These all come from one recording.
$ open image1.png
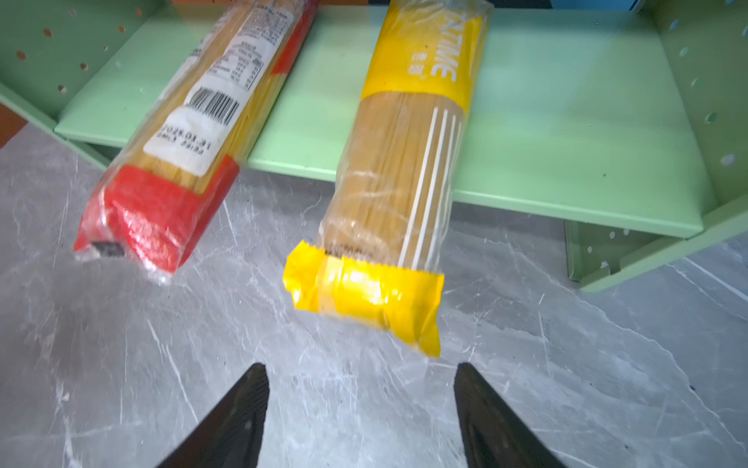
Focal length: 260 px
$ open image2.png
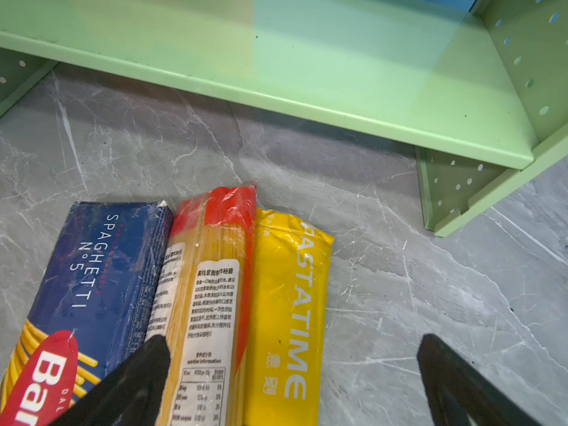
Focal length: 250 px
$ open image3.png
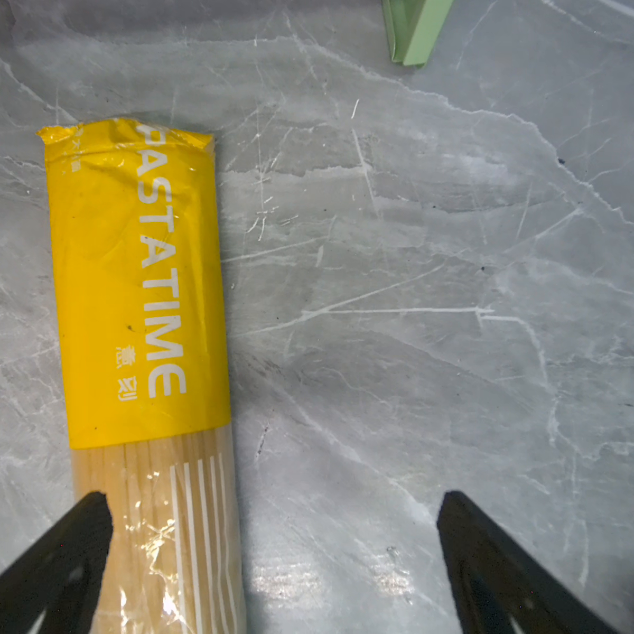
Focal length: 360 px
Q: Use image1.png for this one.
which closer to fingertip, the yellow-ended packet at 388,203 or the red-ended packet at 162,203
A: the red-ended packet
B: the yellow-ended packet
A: B: the yellow-ended packet
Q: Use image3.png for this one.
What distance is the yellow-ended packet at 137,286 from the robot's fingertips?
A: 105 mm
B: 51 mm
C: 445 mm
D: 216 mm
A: A: 105 mm
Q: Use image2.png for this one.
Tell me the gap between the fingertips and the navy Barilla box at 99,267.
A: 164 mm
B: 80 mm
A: A: 164 mm
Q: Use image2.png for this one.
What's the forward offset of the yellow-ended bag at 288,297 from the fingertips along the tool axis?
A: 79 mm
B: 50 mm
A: A: 79 mm
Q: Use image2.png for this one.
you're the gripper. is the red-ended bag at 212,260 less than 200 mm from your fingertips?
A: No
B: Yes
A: B: Yes
